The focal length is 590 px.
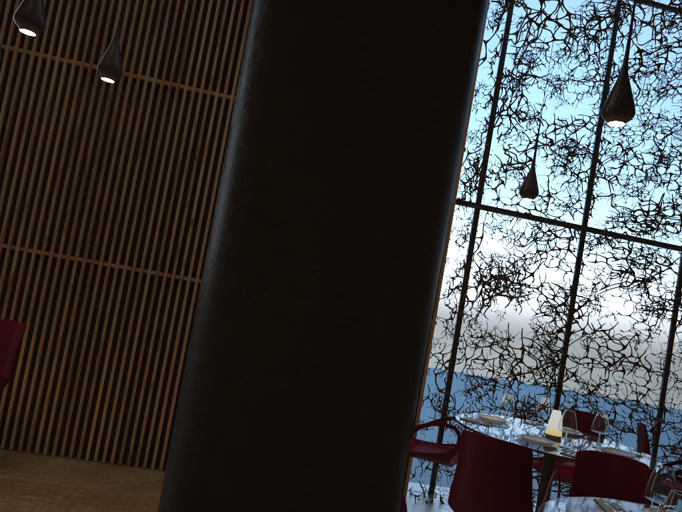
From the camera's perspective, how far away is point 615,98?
11.8 feet

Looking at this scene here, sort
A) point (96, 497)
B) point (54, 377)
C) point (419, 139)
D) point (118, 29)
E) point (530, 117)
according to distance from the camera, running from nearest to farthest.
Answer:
point (419, 139), point (118, 29), point (96, 497), point (54, 377), point (530, 117)

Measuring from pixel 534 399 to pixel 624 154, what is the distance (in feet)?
9.81

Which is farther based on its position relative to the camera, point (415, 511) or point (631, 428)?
point (631, 428)

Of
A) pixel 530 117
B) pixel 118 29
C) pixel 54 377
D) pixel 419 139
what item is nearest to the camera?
pixel 419 139

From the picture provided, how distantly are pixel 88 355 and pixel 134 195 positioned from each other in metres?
1.65

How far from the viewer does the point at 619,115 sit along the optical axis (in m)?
3.59

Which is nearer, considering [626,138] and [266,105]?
[266,105]

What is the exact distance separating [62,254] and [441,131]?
233 inches

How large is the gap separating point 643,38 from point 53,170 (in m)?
7.02

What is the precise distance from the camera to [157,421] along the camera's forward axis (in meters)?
5.93

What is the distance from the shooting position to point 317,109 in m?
0.62

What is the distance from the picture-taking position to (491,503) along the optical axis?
12.2 feet

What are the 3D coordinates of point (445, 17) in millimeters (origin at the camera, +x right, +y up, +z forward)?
(116, 282, 657)

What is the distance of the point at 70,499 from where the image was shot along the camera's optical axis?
477 cm

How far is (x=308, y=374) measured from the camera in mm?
607

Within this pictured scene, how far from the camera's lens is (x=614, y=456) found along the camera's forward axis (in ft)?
12.8

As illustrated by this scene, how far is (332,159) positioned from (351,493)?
350 mm

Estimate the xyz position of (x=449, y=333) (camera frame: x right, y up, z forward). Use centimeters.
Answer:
(125, -71, 683)

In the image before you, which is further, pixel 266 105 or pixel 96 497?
pixel 96 497

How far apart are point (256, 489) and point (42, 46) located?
645 cm

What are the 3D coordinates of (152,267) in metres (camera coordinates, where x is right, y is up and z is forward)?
(-1.90, 0.05, 5.97)

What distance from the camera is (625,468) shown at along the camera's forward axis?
387cm
